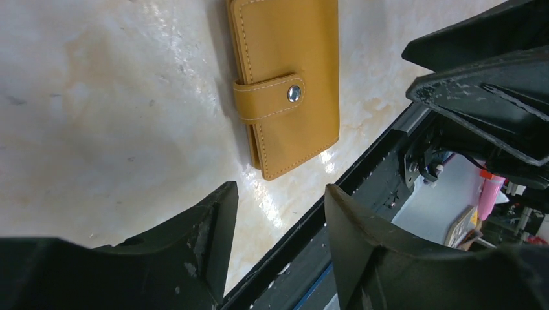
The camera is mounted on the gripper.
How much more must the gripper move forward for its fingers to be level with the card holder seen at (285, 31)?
6.3 cm

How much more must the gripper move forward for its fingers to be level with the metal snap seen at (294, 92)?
4.9 cm

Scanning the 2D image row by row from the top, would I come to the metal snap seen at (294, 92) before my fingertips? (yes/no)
yes

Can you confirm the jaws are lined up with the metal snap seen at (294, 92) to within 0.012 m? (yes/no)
no

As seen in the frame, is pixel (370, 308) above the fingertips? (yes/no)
no

